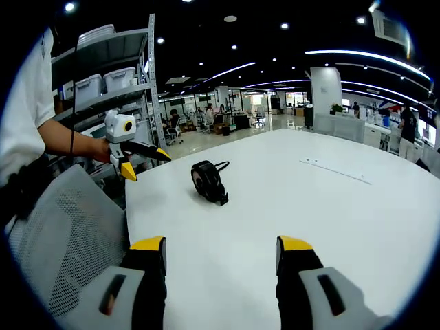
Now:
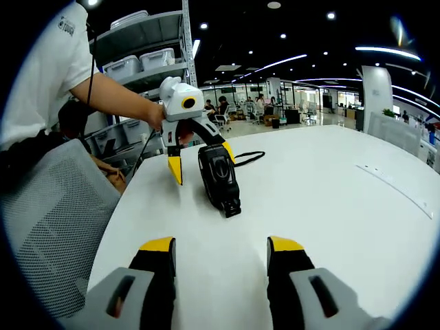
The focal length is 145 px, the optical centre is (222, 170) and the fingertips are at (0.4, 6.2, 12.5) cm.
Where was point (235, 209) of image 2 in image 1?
[225, 199]
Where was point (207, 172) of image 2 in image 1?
[204, 179]
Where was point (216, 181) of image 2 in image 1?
[211, 184]
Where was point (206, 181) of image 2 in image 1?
[202, 186]
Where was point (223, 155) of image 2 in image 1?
[212, 167]
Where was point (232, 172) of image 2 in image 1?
[219, 177]
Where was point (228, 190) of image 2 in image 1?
[218, 188]
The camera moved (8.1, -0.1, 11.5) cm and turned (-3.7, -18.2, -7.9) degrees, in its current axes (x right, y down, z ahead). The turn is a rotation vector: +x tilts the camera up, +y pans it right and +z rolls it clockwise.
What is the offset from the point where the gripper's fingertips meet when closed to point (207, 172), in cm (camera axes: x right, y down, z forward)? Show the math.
Match in image 1: (204, 179)
Lens distortion: small
With the camera's turn undone = (204, 179) rotated by (3.7, 18.2, 7.9) degrees = (250, 170)
Parallax in x = 250 - 207 = 43 px
Pixels from centre = 250 - 222 = 28 px
Depth = (focal length * move right - pixels from centre * move ahead) / parallax = (145 * 8.1 - 28 * 11.5) / 43 = (1174.5 - 322) / 43 = 852.5 / 43 = 19.8 cm
Right of the camera = (x - centre x) * depth / focal length = (207 - 222) * 19.8 / 145 = -2.0 cm
Down from the camera = (y - centre y) * depth / focal length = (172 - 170) * 19.8 / 145 = 0.3 cm
From the fingertips = (right, down, depth) - fingertips = (-2.0, 0.3, 19.8) - (0.4, 6.2, 12.5) = (-2.4, -5.9, 7.3) cm
Between the fingers? no
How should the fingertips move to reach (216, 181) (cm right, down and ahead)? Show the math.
Match in image 1: (211, 184)
Lens distortion: small
With the camera's turn undone = (211, 184) rotated by (3.7, 18.2, 7.9) degrees = (256, 176)
Parallax in x = 256 - 216 = 40 px
Pixels from centre = 256 - 222 = 34 px
Depth = (focal length * move right - pixels from centre * move ahead) / parallax = (145 * 8.1 - 34 * 11.5) / 40 = (1174.5 - 391) / 40 = 783.5 / 40 = 19.6 cm
Right of the camera = (x - centre x) * depth / focal length = (216 - 222) * 19.6 / 145 = -0.8 cm
Down from the camera = (y - centre y) * depth / focal length = (181 - 170) * 19.6 / 145 = 1.5 cm
From the fingertips = (right, down, depth) - fingertips = (-0.8, 1.5, 19.6) - (0.4, 6.2, 12.5) = (-1.2, -4.7, 7.1) cm
Between the fingers? no
